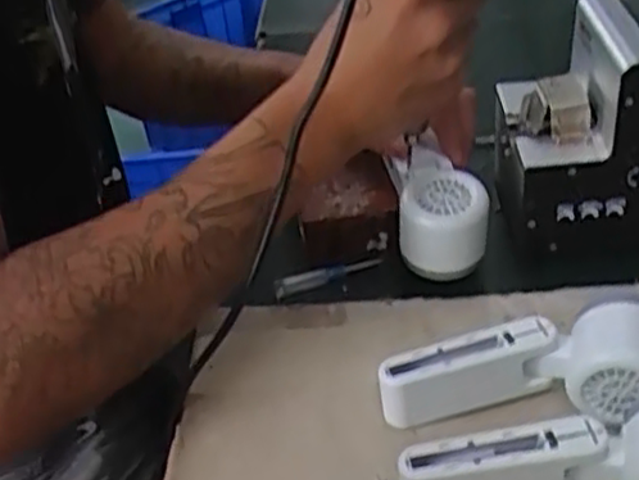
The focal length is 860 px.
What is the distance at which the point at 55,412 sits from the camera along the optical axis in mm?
434

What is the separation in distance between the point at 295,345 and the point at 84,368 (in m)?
0.16

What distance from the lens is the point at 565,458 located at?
0.41m

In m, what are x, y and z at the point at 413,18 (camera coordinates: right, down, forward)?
(0.051, -0.118, 0.467)

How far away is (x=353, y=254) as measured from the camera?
2.002 feet

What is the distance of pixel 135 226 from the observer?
44.8 centimetres

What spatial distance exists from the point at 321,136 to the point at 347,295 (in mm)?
162

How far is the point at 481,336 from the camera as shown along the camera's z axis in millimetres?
488

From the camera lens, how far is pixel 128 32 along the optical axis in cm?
73.8

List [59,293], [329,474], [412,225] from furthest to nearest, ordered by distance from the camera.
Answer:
[412,225] > [329,474] > [59,293]

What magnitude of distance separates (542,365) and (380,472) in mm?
110

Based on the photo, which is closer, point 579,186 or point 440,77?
point 440,77

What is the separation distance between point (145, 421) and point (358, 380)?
0.818 ft

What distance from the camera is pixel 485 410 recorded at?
1.616ft

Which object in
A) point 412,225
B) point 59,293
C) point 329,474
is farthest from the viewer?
point 412,225

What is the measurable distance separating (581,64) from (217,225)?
29.8cm

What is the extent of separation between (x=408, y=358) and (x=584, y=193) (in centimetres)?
18.2

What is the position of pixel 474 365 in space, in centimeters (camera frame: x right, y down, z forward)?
(8.6, 7.0, 47.3)

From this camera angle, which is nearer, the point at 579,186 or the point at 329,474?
the point at 329,474

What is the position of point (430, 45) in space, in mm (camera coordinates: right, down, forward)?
(62, -108, 484)

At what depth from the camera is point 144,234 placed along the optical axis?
0.45 meters

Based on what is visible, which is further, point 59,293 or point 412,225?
point 412,225

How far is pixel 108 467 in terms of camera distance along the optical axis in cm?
68.1
